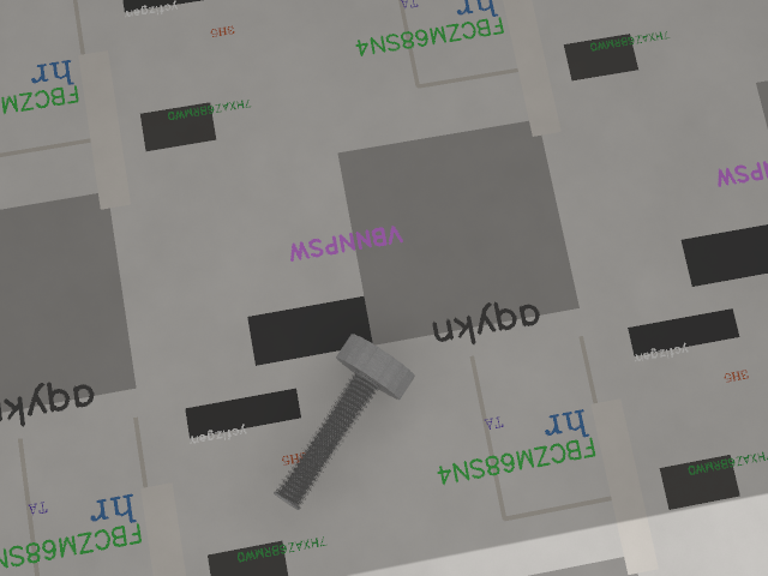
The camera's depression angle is 80°.
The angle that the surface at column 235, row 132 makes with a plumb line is 90°.
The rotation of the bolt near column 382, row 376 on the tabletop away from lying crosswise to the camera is 57°.
